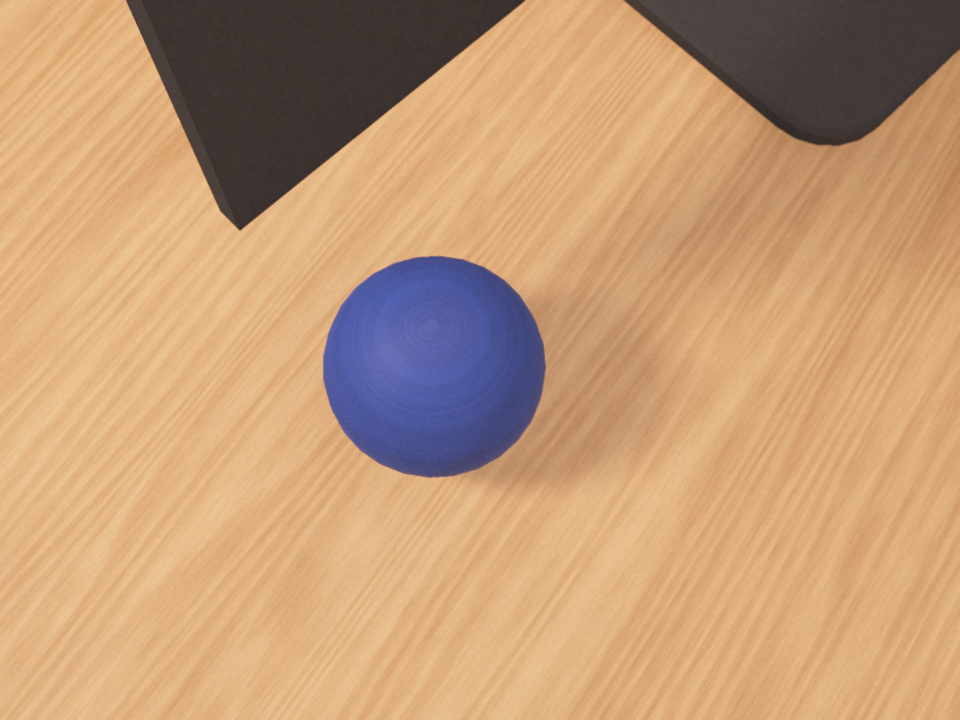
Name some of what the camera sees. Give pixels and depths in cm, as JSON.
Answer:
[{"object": "ball", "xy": [434, 366], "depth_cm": 29.5}]

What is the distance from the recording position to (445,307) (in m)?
0.300

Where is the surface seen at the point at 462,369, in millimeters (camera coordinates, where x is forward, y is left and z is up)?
(297, 5, -3)

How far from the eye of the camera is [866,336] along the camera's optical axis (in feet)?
1.215

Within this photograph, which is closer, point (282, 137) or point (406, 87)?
point (282, 137)

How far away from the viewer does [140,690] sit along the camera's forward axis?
0.328 metres

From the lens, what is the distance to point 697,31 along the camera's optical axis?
39.9 cm

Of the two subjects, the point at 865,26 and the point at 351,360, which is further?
the point at 865,26

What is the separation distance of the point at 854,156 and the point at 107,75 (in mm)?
274

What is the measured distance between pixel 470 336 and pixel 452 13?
0.085 metres

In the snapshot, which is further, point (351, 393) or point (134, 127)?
point (134, 127)

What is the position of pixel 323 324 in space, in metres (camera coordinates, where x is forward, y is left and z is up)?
(0.369, 0.053, 0.012)

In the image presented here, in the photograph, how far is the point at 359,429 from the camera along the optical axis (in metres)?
0.309

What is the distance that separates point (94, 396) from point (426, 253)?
4.74 inches

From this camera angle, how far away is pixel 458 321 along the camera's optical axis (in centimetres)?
29.9

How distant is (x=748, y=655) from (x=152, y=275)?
232mm

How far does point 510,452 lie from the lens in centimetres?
35.5

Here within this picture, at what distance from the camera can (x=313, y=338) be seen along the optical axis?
0.367 metres
